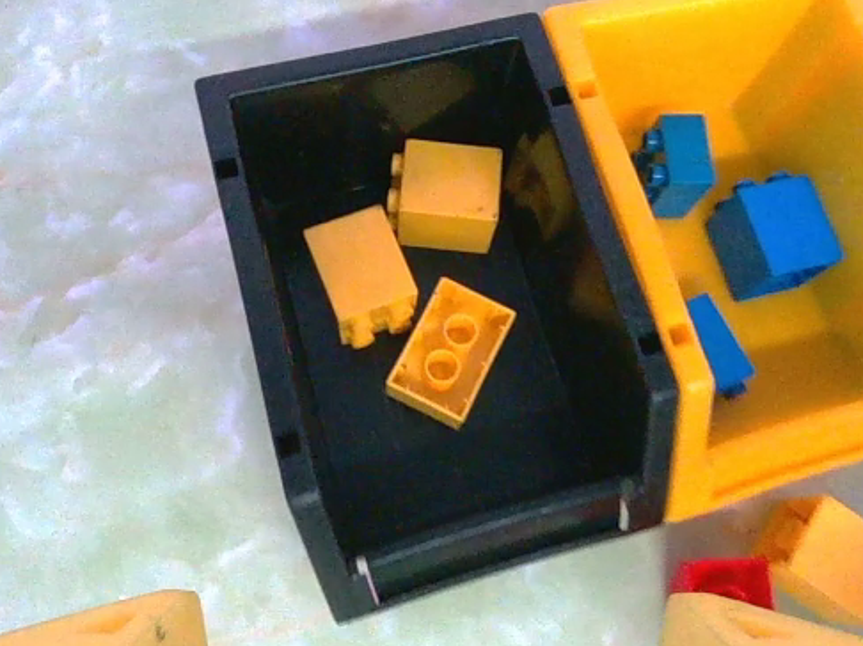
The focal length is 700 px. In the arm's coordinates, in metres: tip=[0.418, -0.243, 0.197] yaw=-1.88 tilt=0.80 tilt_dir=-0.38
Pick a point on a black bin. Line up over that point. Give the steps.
Black bin: at (265, 295)
Spot straight below the gripper: (400, 576)
Offset right in the image ≈ -0.044 m
Offset up in the image ≈ 0.081 m
Image right, in the arm's axes = (cos(yaw), sin(yaw)) = (cos(-1.88), sin(-1.88)) = (-0.304, -0.953)
Image up, in the arm's axes = (-sin(yaw), cos(yaw)) = (0.953, -0.304)
Move = offset right × image right + offset up × image up = -0.044 × (-0.304, -0.953) + 0.081 × (0.953, -0.304) = (0.091, 0.017) m
Goal = tip + move = (0.418, -0.243) + (0.091, 0.017) = (0.509, -0.226) m
Length of the move = √(0.091² + 0.017²) = 0.093 m
Already lined up (within 0.02 m)? 0.093 ≥ 0.02, so no
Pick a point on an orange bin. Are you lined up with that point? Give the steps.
Orange bin: at (851, 47)
Spot straight below the gripper: (400, 576)
Offset right in the image ≈ 0.159 m
Offset up in the image ≈ 0.186 m
Image right, in the arm's axes = (cos(yaw), sin(yaw)) = (cos(-1.88), sin(-1.88)) = (-0.304, -0.953)
Image up, in the arm's axes = (-sin(yaw), cos(yaw)) = (0.953, -0.304)
Move = offset right × image right + offset up × image up = 0.159 × (-0.304, -0.953) + 0.186 × (0.953, -0.304) = (0.129, -0.208) m
Goal = tip + move = (0.418, -0.243) + (0.129, -0.208) = (0.547, -0.451) m
Length of the move = √(0.129² + (-0.208)²) = 0.245 m
Lined up (within 0.02 m)? 0.245 ≥ 0.02, so no
